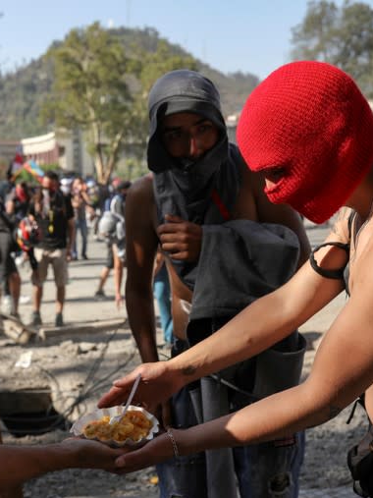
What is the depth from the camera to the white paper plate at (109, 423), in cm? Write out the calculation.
Opposite edges: (71, 427), (159, 427)
True size across the line of sight ≈ 28.1 cm
Size in the image = 159 - 71 = 88 px
Focal length ≈ 730 px
Depth = focal length × true size / size in the image = 730 × 28.1 / 88 = 233.1 cm
